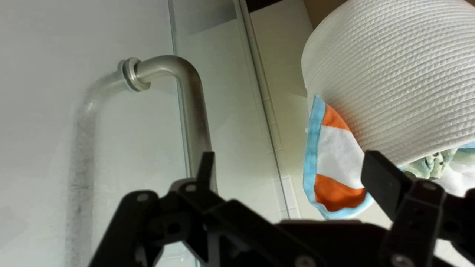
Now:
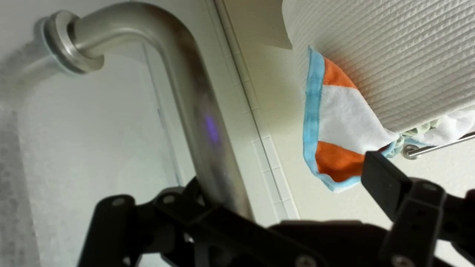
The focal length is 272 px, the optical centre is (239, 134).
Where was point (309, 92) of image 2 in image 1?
[310, 130]
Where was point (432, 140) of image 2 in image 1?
hidden
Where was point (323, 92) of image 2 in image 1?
[321, 131]
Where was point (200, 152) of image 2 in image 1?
moved
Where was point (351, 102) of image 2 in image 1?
[344, 141]
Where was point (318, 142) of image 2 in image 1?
[316, 175]
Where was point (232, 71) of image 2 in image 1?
[260, 114]
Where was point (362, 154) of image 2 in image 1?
[353, 188]
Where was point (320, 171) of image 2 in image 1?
[317, 201]
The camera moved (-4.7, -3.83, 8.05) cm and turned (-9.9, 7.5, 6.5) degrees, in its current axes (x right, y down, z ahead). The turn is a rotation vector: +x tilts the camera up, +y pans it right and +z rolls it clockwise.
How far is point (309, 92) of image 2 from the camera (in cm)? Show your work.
Same point in image 1: (310, 130)
Lens distortion: small
Without the rotation = (310, 130) rotated by (9.9, -7.5, -6.5) degrees = (270, 77)
Disparity in x = 270 − 309 = -39 px
Pixels from centre = 270 − 239 = 31 px
Depth = (focal length × move right − pixels from centre × move ahead) ÷ disparity = (272 × (-4.7) − 31 × 8.05) ÷ (-39) = (-1278.4 − 249.55) ÷ (-39) = -1527.95 ÷ (-39) = 39.2 cm
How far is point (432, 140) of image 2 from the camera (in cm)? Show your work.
Same point in image 1: hidden, so can't triangulate
Depth ≈ 60.1 cm
